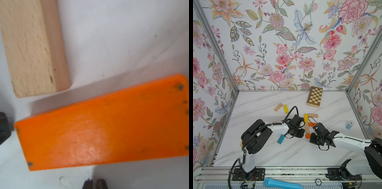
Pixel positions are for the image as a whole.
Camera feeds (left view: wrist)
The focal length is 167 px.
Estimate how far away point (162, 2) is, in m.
0.070
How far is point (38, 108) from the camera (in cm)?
10.5
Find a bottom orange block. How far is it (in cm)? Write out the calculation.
Location: (108, 126)
Endpoints: (99, 96), (116, 162)
Size in the image = sqrt((116 - 99)^2 + (162 - 96)^2) = 68 px
Physical size: about 3.0 cm
Depth = focal length * physical size / size in the image = 167 * 3.0 / 68 = 7.4 cm
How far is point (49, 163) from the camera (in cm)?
9.2
